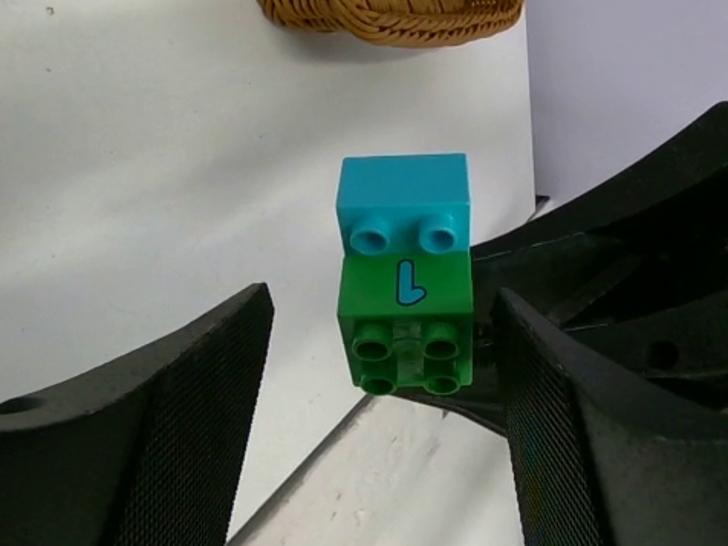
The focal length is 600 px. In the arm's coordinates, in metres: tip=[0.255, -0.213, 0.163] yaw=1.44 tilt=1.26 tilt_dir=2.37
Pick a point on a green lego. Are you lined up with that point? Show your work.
Green lego: at (407, 321)
Spot straight below the gripper: (25, 266)
Gap right in the image ≈ -0.005 m, ignoring height (the point only appears right of the landing spot because of the viewpoint)
Gap up in the image ≈ -0.005 m
Image right, in the arm's axes = (cos(yaw), sin(yaw)) = (cos(1.44), sin(1.44)) = (0.130, 0.991)
Image up, in the arm's axes = (-sin(yaw), cos(yaw)) = (-0.991, 0.130)
Move = gap right × image right + gap up × image up = -0.005 × (0.130, 0.991) + (-0.005) × (-0.991, 0.130) = (0.004, -0.006) m
New position = tip + move = (0.255, -0.213) + (0.004, -0.006) = (0.259, -0.219) m
Length of the move = √(0.004² + (-0.006)²) = 0.007 m
Lined up (within 0.02 m)? 0.007 < 0.02, so yes
